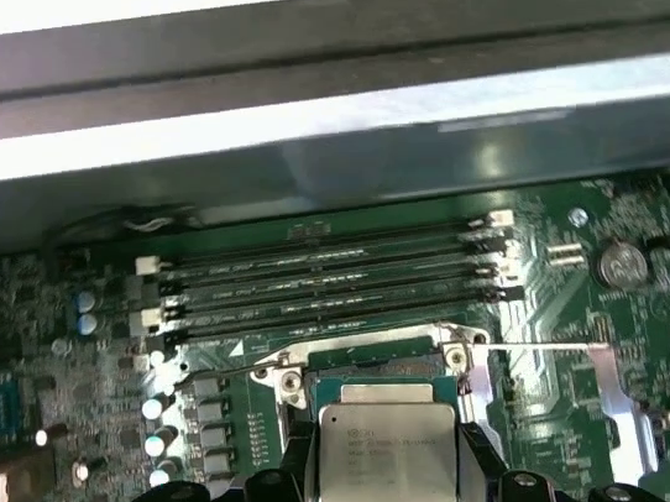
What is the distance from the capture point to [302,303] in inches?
8.24

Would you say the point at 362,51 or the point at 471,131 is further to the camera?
the point at 471,131

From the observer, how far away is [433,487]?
14.2 centimetres

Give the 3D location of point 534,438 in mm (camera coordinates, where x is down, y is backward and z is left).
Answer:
(81, -206, -86)

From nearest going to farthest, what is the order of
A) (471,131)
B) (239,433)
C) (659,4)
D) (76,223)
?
(659,4), (471,131), (76,223), (239,433)

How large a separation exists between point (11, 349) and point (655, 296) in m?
0.278

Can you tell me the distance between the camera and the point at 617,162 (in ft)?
0.641

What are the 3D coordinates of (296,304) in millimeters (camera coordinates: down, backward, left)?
(23, -209, 16)

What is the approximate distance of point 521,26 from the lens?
0.062m

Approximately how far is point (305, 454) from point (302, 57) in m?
0.102

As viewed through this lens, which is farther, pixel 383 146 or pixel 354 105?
pixel 383 146

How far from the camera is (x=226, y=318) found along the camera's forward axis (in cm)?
21.0

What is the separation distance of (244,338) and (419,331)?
7.5cm

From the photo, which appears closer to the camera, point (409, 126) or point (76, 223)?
point (409, 126)

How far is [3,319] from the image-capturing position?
8.29 inches

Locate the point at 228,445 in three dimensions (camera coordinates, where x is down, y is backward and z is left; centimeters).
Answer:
(8.1, -20.7, 4.4)

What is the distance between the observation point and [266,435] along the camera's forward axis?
20.7cm

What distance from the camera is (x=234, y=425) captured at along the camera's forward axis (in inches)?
8.19

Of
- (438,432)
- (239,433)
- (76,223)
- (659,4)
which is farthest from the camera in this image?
(239,433)

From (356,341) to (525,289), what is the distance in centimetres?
7.7

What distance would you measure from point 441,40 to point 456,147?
2.90 inches

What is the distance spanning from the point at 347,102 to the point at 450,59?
15mm

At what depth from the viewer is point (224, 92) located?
0.063 meters
